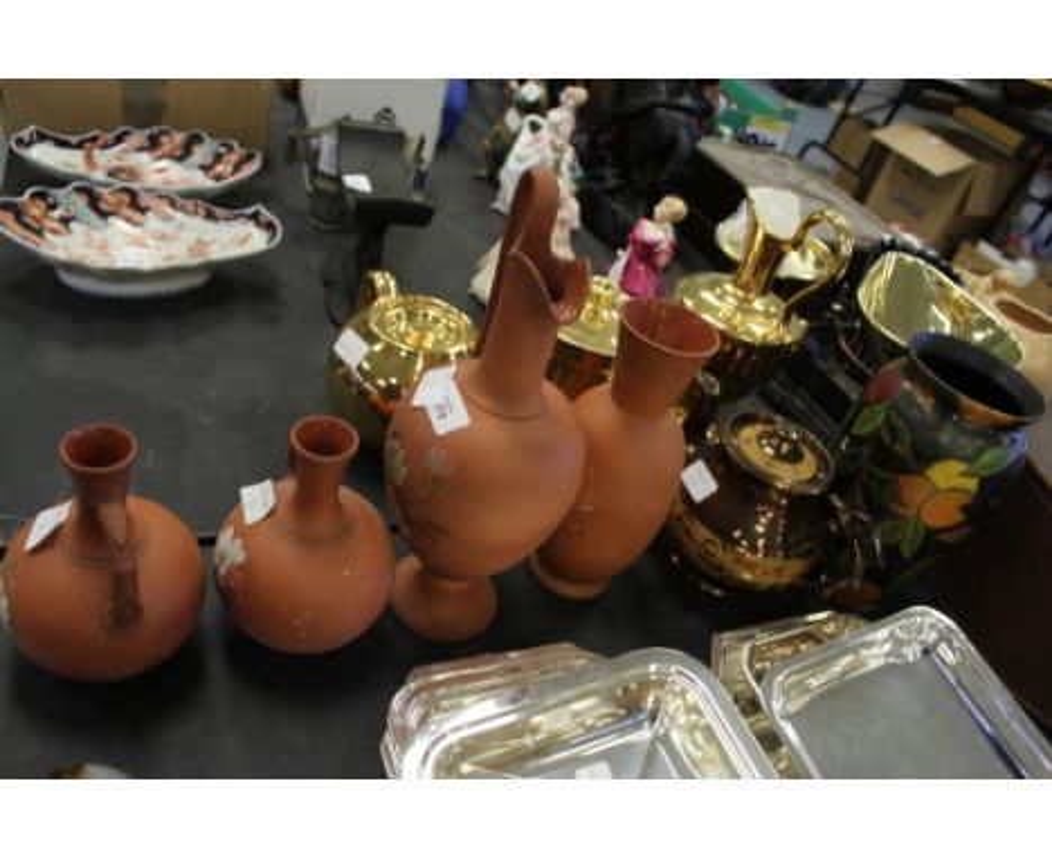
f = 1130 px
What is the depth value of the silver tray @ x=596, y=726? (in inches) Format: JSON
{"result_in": 28.2}

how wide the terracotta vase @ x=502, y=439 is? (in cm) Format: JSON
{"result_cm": 11.5}

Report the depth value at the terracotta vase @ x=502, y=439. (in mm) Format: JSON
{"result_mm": 670}

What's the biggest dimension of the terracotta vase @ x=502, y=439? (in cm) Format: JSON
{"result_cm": 28.5}

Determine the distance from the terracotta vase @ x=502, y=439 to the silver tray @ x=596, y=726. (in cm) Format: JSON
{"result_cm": 19.7}

